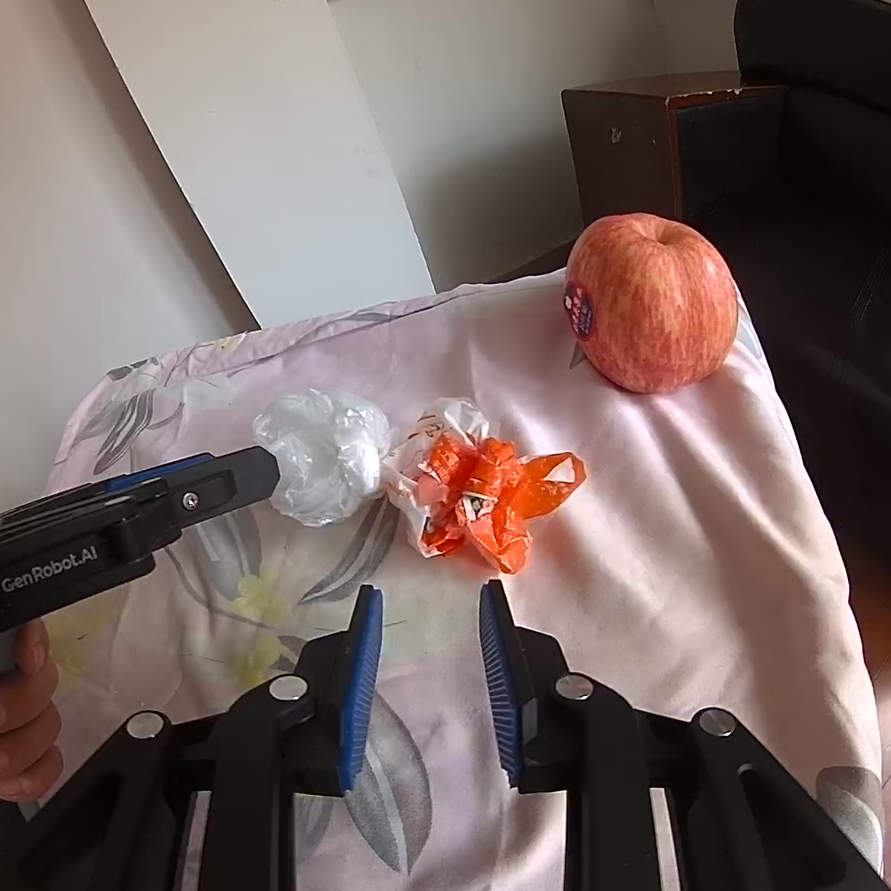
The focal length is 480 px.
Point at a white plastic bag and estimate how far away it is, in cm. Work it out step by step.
Pixel: (329, 443)
Opposite edges: (312, 389), (343, 518)
Apparent size = √((343 − 312)² + (518 − 389)²) = 133 px
Real size ≈ 5.2 cm
Distance from the camera = focal length × real size / apparent size = 480 × 5.2 / 133 = 18.8 cm
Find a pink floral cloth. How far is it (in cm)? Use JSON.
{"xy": [689, 577], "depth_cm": 14.7}
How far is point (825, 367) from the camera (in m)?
0.395
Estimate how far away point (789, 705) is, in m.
0.104
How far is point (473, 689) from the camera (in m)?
0.149
